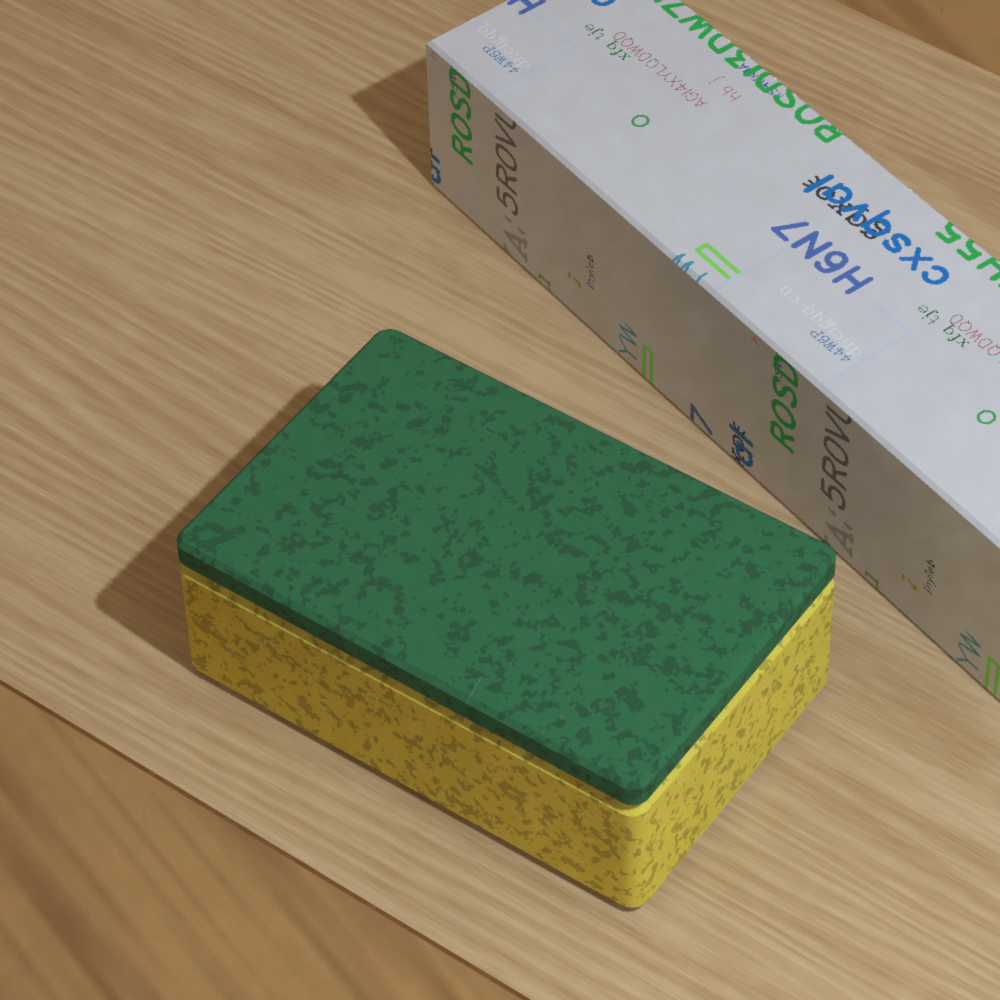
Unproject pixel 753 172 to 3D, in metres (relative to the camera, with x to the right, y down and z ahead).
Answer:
(0.046, -0.059, 0.704)

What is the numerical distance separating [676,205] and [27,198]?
138mm

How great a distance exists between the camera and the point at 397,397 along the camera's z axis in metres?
0.674

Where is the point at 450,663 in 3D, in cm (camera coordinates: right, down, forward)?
(-0.8, 2.7, 63.4)

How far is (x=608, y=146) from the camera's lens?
2.329ft

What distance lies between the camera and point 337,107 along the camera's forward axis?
2.539 feet

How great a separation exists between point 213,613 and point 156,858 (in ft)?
0.139

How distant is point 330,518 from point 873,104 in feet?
0.574

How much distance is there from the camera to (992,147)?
762 mm

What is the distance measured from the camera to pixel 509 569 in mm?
647

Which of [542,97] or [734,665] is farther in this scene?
[542,97]

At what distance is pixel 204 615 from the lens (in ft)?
2.174

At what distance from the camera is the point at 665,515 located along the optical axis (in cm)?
65.4

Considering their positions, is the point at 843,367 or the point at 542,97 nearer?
the point at 843,367

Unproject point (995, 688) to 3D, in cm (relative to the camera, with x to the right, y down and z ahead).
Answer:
(8.5, 3.2, 66.9)

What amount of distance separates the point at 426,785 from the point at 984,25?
0.226m

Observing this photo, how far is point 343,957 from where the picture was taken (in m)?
0.640

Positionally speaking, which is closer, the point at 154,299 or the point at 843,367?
the point at 843,367

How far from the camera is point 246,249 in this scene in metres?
0.748

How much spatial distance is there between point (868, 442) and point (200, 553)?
115 mm

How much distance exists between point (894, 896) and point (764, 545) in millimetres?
62
